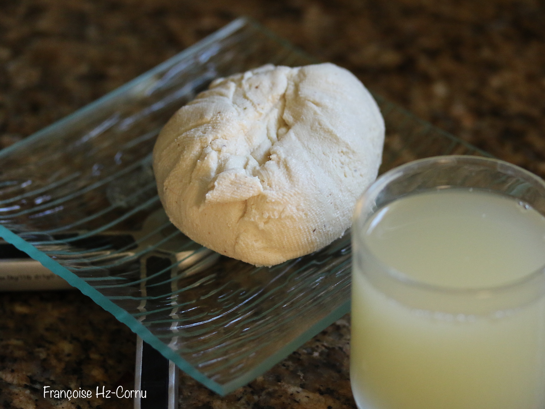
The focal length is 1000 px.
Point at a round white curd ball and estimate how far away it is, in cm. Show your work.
Location: (269, 162)
Endpoints: (165, 208), (381, 114)
Size in the image = sqrt((381 - 165)**2 + (208 - 114)**2) = 236 px
Physical size ~ 9.9 cm
Distance from the camera = focal length * physical size / size in the image = 1000 * 9.9 / 236 = 41.9 cm
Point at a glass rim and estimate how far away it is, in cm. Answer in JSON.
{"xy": [442, 289], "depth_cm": 31.0}
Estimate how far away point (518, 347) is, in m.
0.330
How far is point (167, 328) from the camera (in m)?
0.391
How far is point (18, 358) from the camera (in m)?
0.413
